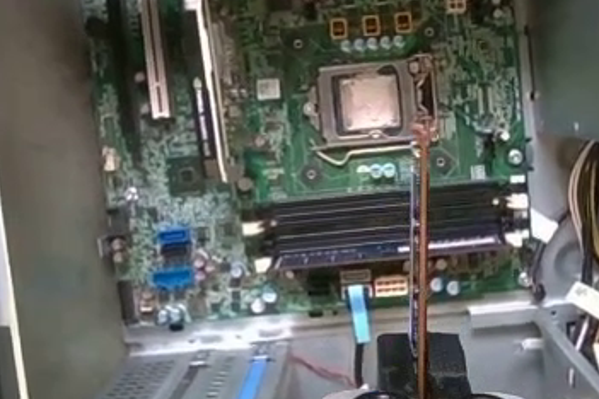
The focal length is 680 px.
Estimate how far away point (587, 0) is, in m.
0.290
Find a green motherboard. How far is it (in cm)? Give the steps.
Location: (345, 29)
Opposite edges: (95, 108), (517, 70)
Apparent span = √((517 − 95)² + (108 − 70)²) = 424 px
Actual span ≈ 24.2 cm
Distance from the camera = focal length × actual span ÷ apparent span = 680 × 24.2 ÷ 424 = 38.8 cm
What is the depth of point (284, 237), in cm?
38.5
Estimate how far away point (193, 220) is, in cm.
39.1
